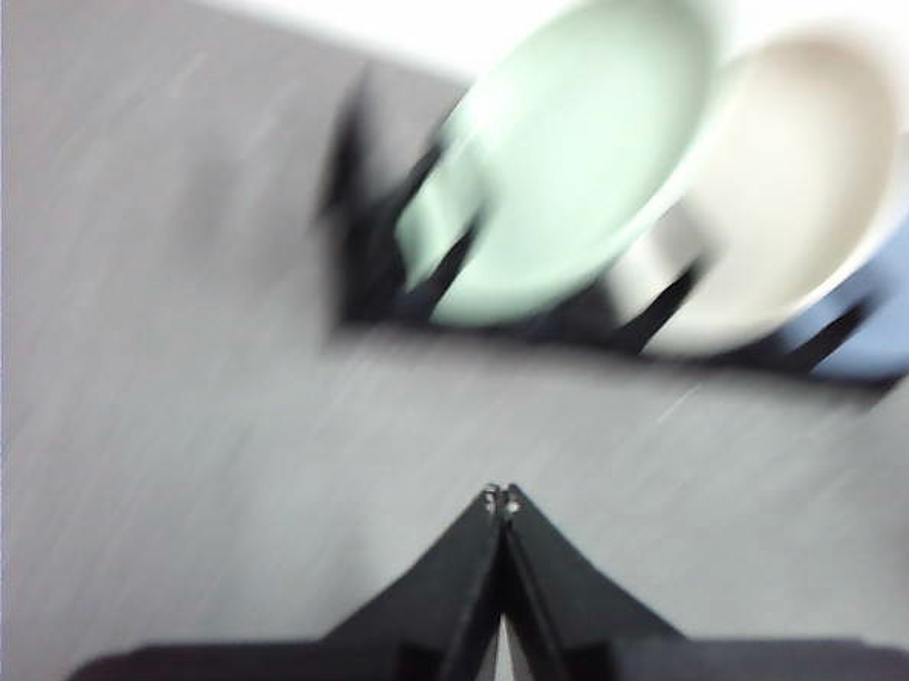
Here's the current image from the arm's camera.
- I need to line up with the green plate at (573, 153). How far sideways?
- The left/right displacement of the green plate at (573, 153) relative to the tool tip is 39 mm right.
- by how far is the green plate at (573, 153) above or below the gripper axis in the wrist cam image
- In the gripper frame, the vertical correction needed to align with the green plate at (573, 153) is 49 mm up.
